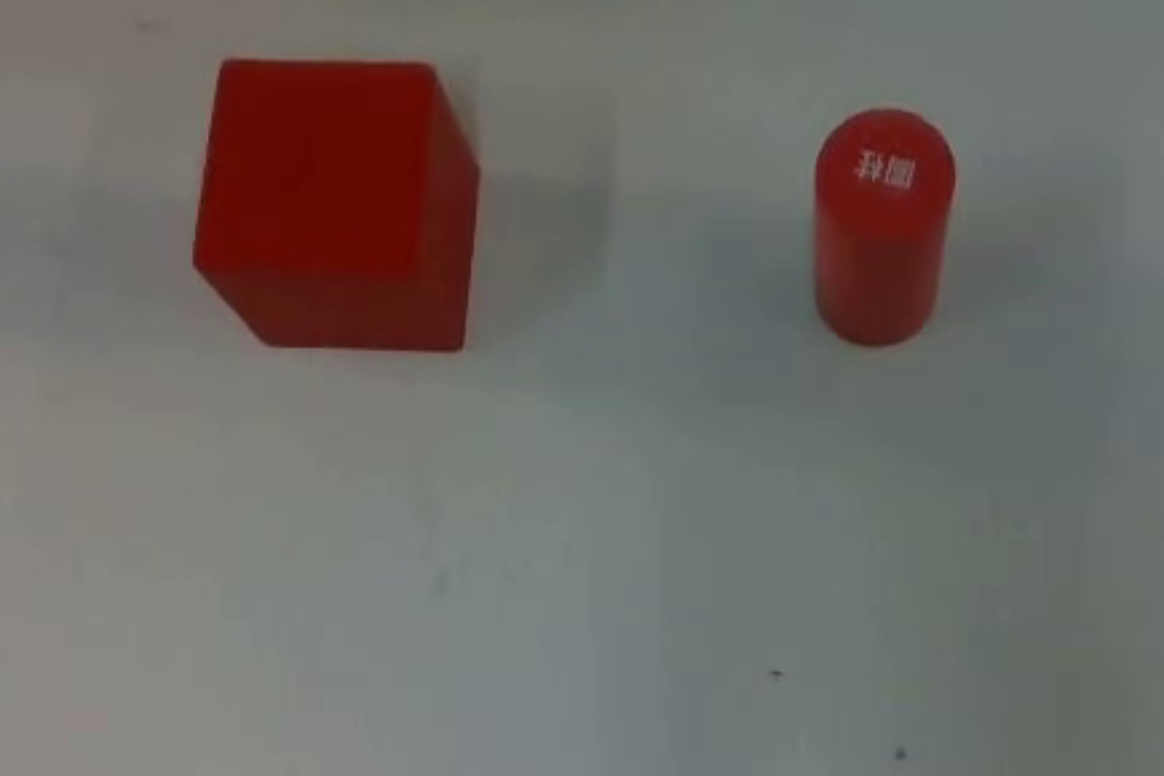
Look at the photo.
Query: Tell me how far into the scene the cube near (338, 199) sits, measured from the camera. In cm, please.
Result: 35.4 centimeters
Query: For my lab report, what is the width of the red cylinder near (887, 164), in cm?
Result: 2.8 centimeters
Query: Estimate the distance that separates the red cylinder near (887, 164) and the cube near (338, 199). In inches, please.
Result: 4.7 inches
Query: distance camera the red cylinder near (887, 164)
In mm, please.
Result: 334 millimeters
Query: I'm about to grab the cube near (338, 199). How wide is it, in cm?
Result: 6.5 centimeters
